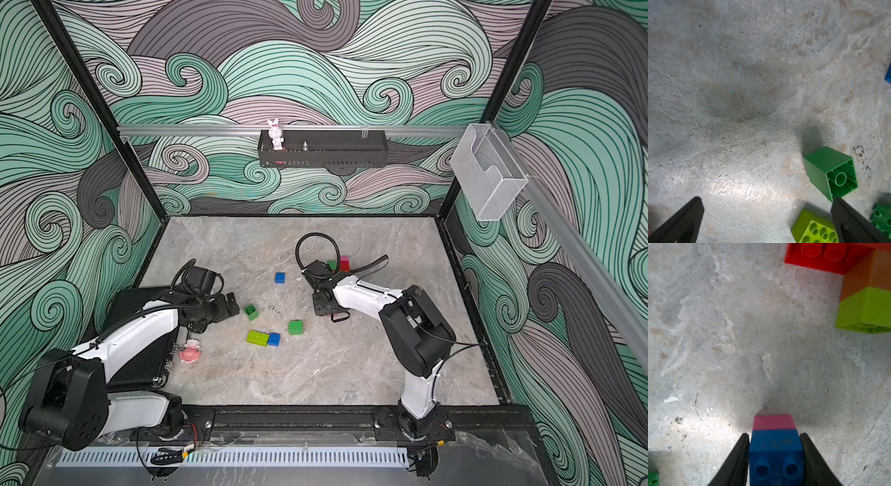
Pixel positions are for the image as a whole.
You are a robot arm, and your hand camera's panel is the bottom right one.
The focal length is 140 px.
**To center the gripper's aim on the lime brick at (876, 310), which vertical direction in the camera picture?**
up

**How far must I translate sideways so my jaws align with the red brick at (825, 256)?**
right 1.4 inches

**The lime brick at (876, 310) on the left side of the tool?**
no

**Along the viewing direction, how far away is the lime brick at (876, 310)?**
approx. 3.3 inches

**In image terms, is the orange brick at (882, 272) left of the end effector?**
no

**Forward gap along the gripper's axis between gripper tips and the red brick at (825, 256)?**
approx. 2.1 inches

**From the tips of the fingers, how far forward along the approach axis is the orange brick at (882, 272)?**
approx. 1.4 inches

